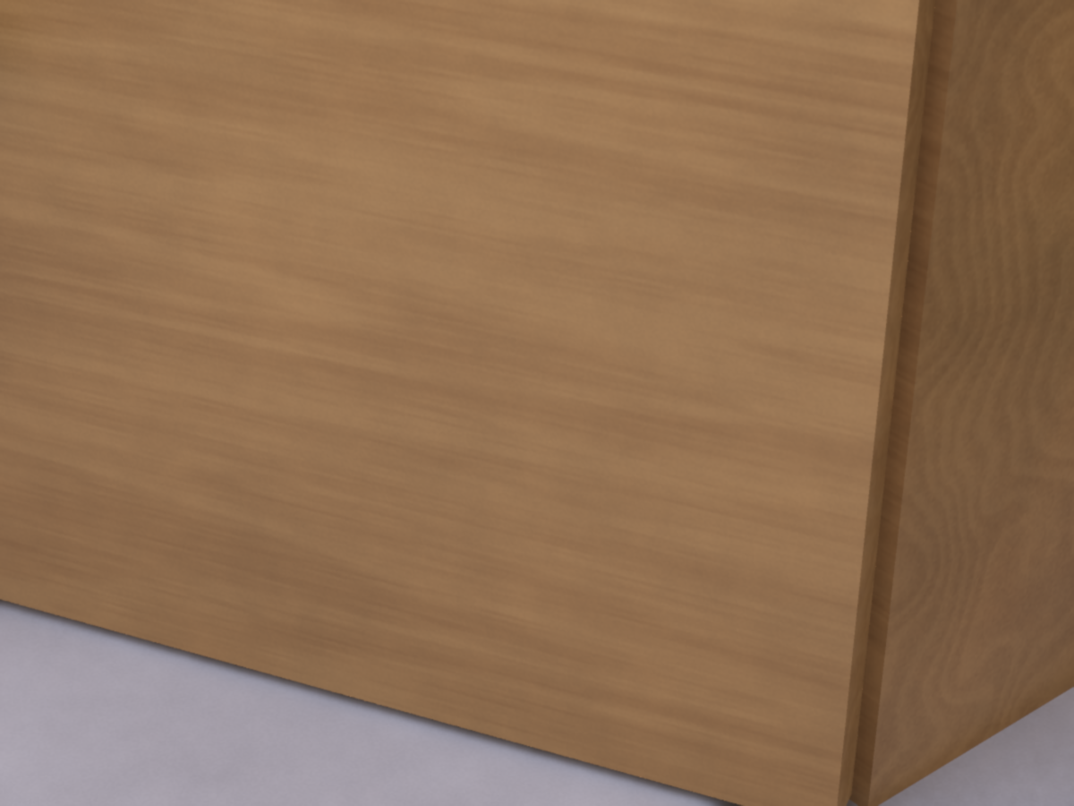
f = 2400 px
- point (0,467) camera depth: 60.4 centimeters
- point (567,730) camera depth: 57.2 centimeters
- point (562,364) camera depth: 52.1 centimeters
